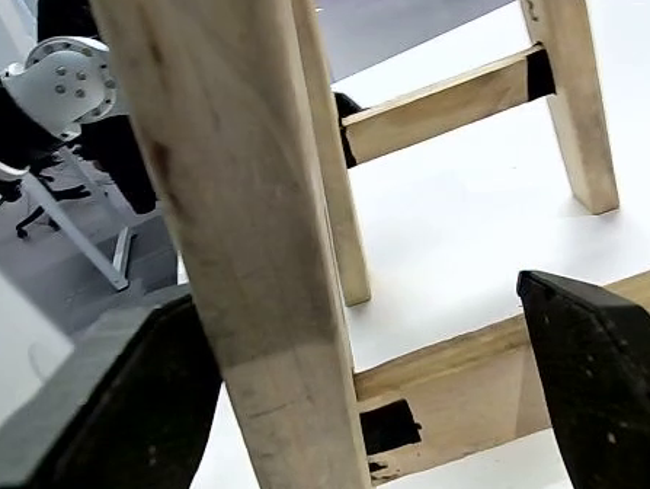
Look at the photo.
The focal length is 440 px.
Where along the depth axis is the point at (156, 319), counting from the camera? Approximately 7.4 cm.
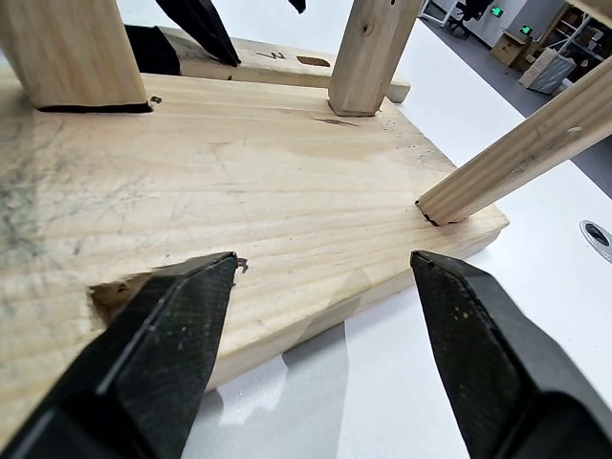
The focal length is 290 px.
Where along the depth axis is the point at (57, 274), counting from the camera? Approximately 9.4 cm.
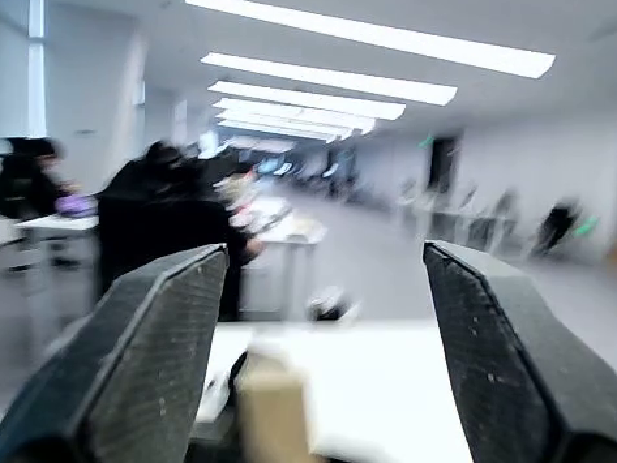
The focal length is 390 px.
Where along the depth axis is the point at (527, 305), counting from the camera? Approximately 6.5 cm.
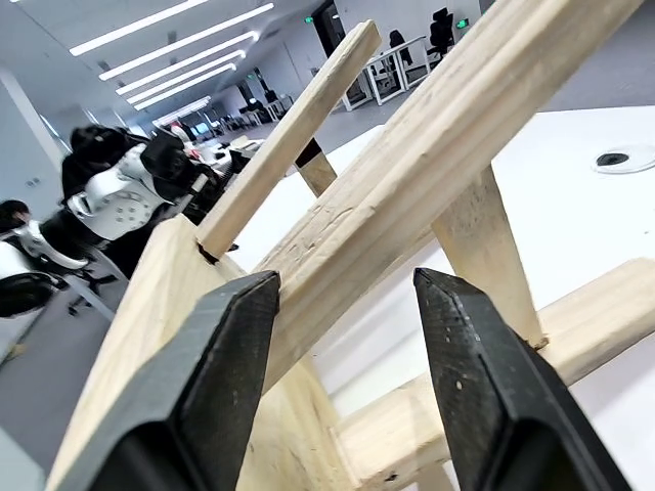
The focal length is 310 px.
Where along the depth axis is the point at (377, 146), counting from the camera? Approximately 12.4 cm.
